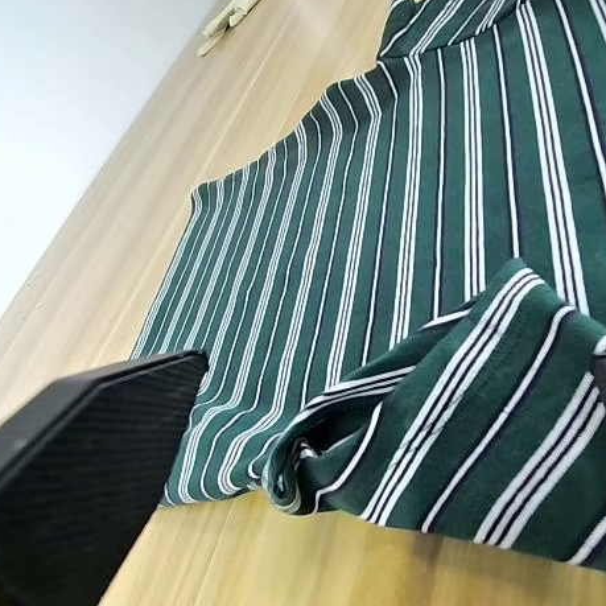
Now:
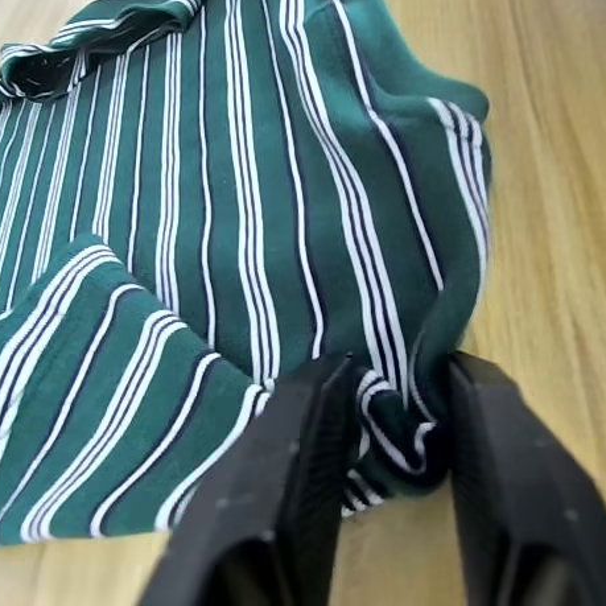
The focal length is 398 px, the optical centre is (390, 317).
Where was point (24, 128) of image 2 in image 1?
[366, 149]
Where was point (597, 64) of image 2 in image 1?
out of view
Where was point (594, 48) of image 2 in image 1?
out of view
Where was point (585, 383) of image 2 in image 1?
out of view
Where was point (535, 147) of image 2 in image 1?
out of view
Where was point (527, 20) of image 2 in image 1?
out of view
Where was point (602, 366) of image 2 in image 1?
out of view
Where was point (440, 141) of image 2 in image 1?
out of view
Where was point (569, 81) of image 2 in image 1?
out of view
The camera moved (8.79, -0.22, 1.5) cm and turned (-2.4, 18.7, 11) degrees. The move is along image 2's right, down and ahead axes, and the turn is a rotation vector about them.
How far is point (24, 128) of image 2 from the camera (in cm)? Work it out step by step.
Match in image 1: (366, 149)
Lens distortion: small
Corrected for the turn = (366, 149) rotated by (2.4, -18.7, -11) degrees = (188, 134)
Shift in x = 188 - 24 = 164 px
Pixels from centre = 188 - 390 = -202 px
Depth = (focal length * move right - pixels from centre * move ahead) / shift = (398 * 8.79 - (-202) * 1.5) / 164 = (3498.42 - (-303)) / 164 = 3801.42 / 164 = 23.2 cm
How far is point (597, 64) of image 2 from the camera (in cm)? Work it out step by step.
Match in image 1: out of view, so can't triangulate
Depth by eye: about 11.3 cm
